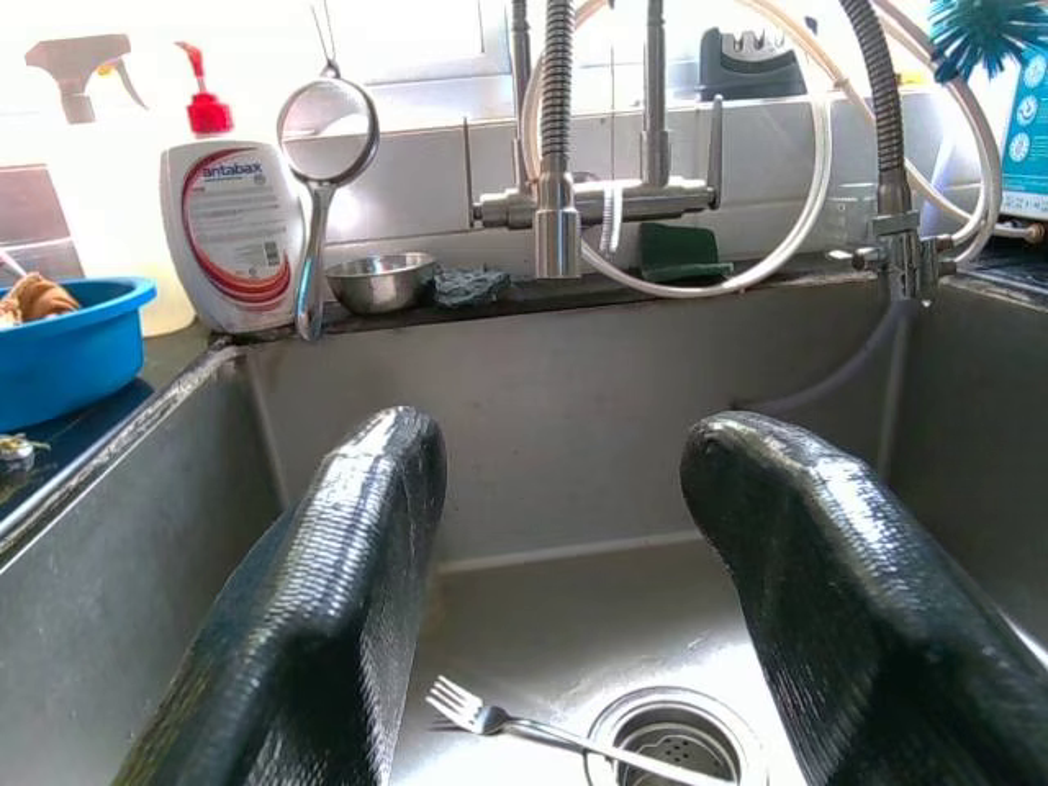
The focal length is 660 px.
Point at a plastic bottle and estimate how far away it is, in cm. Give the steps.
Position in the image: (234, 225)
Edge pixels: (200, 52), (256, 330)
Span in the image = √((256 - 200)² + (330 - 52)²) = 284 px
Real span ≈ 19.0 cm
Depth = focal length · real span / span in the image = 660 · 19.0 / 284 = 44.2 cm
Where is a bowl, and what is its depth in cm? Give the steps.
Position in the image: (383, 282)
Edge pixels: (331, 289), (433, 278)
Span in the image = √((433 - 331)² + (289 - 278)²) = 103 px
Real span ≈ 7.6 cm
Depth = focal length · real span / span in the image = 660 · 7.6 / 103 = 48.7 cm
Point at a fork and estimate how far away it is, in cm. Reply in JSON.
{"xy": [464, 708], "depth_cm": 44.0}
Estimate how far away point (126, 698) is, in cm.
29.0
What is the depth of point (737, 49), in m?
0.549
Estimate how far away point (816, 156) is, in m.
0.516
